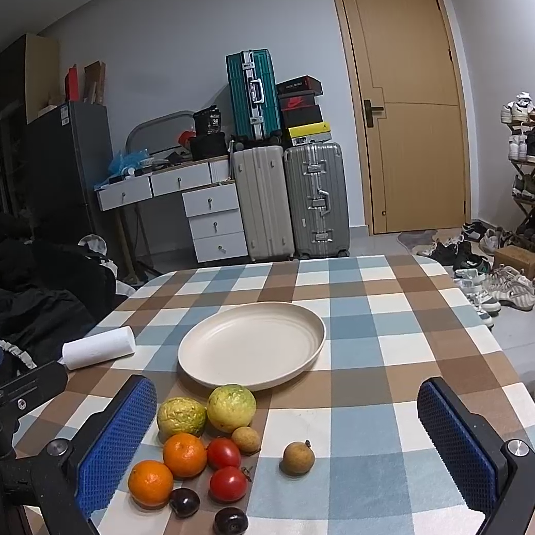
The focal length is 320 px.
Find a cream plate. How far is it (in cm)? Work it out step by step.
Pixel: (251, 344)
Edge pixels: (178, 346), (323, 346)
Size in pixels = 323 - 178 = 145 px
True size ≈ 19.7 cm
Distance = focal length × true size / size in pixels = 320 × 19.7 / 145 = 43.5 cm
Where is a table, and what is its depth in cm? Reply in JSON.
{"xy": [401, 375], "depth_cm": 34.9}
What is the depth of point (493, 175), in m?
2.115
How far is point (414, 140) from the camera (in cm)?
228.8
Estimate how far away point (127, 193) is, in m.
1.897
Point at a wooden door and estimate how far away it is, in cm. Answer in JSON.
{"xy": [406, 106], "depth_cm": 216.2}
